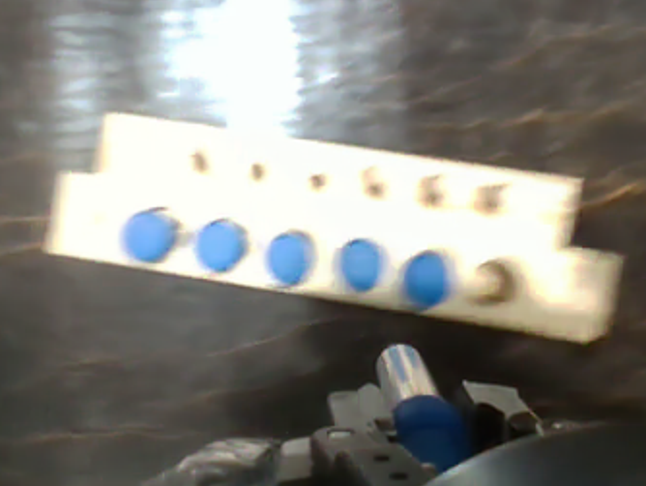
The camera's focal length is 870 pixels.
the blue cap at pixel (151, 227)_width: 0.020 metres.
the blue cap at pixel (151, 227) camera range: 0.340 metres.
